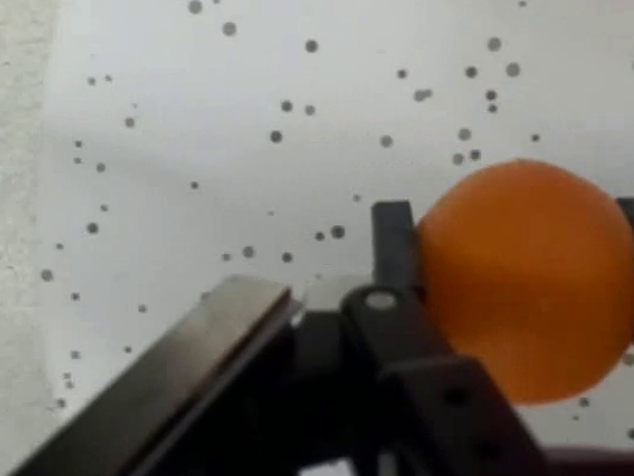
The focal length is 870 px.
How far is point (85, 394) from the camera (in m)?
0.236
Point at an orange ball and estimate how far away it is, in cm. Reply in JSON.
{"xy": [527, 240], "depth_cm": 14.5}
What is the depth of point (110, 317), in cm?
23.0
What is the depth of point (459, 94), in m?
0.206
